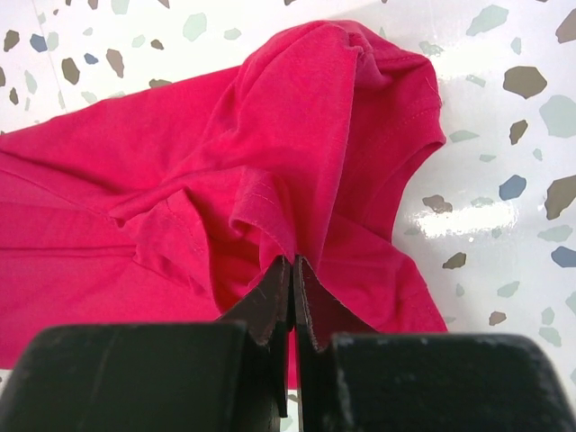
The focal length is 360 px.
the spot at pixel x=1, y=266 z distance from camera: 310 millimetres
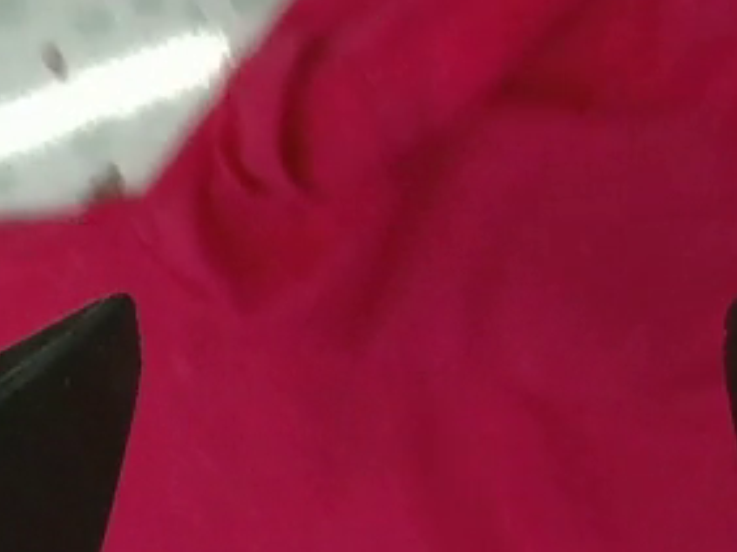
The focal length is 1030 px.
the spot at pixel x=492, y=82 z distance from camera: 235 millimetres
